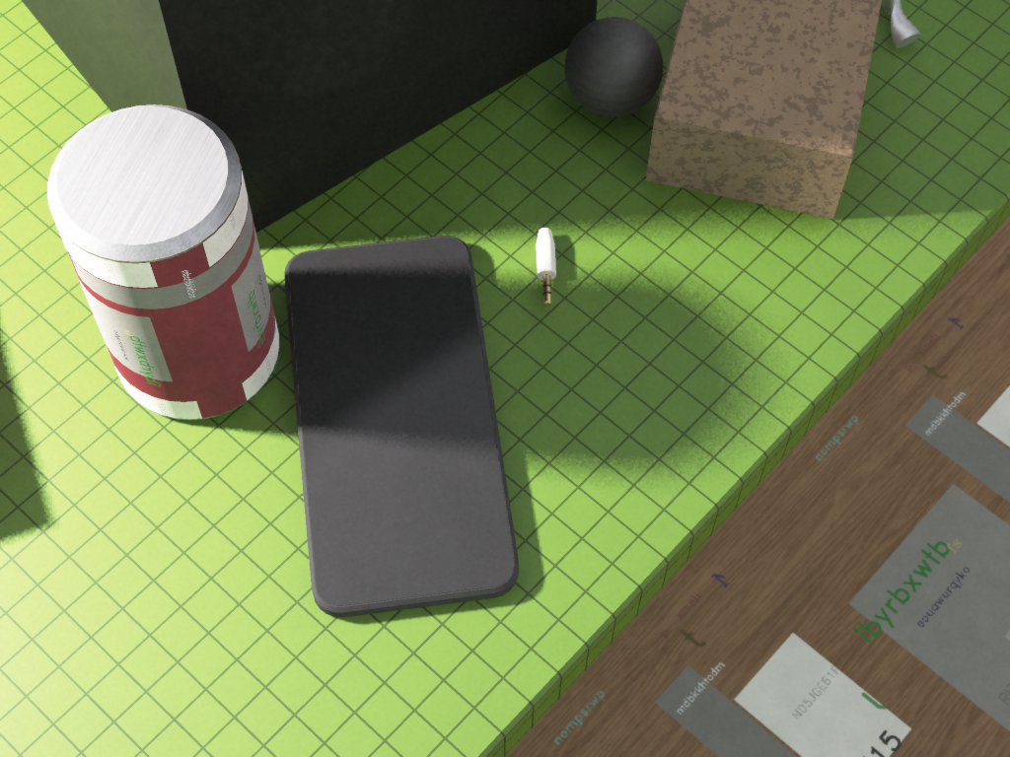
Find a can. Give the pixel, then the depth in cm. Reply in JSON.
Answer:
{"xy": [168, 258], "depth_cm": 54.1}

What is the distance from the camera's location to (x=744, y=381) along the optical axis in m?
0.654

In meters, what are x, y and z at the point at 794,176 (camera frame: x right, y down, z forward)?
(0.120, -0.084, 0.673)

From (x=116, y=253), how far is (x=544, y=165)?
228mm

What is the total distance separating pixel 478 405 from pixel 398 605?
0.088 m

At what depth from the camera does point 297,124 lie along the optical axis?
2.130ft

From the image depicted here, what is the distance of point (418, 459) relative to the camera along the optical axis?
62.7 cm

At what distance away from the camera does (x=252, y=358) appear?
0.624 m

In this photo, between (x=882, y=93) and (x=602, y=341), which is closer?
(x=602, y=341)

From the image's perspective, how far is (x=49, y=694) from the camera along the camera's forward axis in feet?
1.932

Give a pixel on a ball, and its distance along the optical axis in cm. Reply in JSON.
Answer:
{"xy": [613, 66], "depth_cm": 68.4}

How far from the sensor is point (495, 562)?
606 mm

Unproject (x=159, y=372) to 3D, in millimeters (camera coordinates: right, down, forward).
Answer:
(-129, -2, 606)

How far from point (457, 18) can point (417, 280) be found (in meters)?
0.109

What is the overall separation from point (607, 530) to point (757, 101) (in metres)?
0.189

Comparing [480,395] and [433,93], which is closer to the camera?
[480,395]

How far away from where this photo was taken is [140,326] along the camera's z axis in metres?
0.577

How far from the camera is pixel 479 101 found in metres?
0.722

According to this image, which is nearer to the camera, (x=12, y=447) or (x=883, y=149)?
(x=12, y=447)
